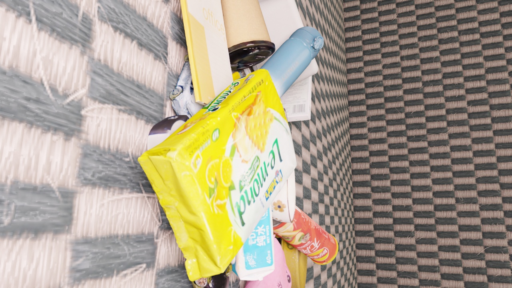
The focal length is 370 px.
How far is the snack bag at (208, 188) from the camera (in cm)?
44.8
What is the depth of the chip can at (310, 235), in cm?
74.3
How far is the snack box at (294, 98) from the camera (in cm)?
93.8
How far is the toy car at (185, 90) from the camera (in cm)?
50.4
